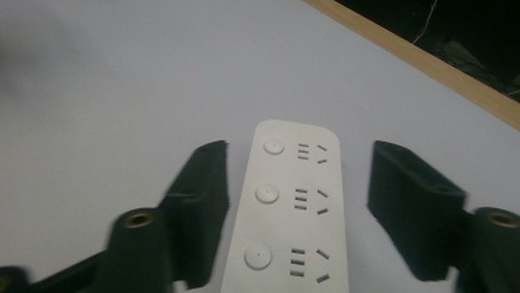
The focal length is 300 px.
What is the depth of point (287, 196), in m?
0.196
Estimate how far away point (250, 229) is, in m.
0.177
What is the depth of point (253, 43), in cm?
39.9
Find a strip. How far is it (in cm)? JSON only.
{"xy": [287, 206], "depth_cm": 19.1}
